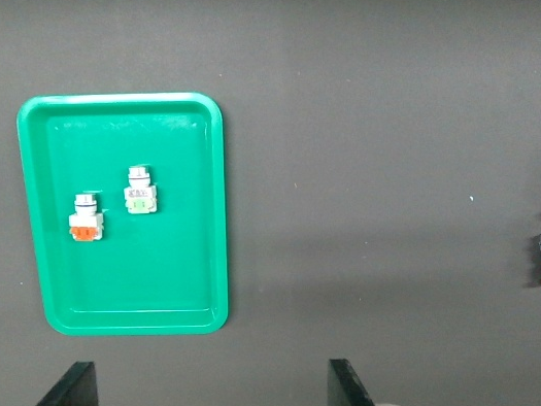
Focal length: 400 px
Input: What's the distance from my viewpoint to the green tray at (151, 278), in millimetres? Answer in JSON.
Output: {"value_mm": 588}
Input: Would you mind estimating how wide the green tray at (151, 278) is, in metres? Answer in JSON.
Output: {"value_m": 0.264}
